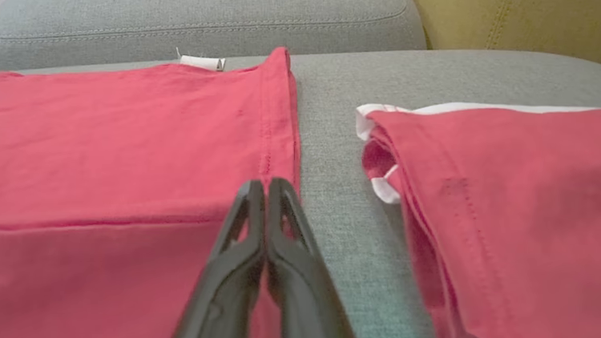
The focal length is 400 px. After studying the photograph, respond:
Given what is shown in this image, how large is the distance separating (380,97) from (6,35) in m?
0.427

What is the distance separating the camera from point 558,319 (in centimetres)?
10.4

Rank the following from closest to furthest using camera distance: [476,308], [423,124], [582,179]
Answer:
1. [476,308]
2. [582,179]
3. [423,124]

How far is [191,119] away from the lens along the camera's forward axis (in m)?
0.211

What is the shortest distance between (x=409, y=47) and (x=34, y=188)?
16.20 inches

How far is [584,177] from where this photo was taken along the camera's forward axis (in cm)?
13.3

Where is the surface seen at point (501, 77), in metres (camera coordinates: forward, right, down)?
(0.284, 0.138, -0.064)

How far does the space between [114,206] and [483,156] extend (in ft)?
0.450

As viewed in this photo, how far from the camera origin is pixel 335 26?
17.04 inches

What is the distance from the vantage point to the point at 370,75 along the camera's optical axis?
276 mm

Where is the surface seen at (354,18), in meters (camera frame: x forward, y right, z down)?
(0.437, 0.059, -0.166)

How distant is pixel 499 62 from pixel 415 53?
61 millimetres

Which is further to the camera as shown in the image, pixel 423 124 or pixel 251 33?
pixel 251 33

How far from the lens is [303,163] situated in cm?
19.3

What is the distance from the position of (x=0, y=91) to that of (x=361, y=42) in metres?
0.345

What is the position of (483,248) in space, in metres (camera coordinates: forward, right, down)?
(0.116, 0.051, 0.022)

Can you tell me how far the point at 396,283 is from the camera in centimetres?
14.8

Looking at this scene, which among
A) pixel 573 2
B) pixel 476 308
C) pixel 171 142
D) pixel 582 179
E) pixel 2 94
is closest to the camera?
pixel 476 308

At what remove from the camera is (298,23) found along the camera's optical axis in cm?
42.8

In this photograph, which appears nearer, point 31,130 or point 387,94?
point 31,130

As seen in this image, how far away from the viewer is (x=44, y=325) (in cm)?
11.9

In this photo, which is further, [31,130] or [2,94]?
[2,94]

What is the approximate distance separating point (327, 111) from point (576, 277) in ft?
0.478
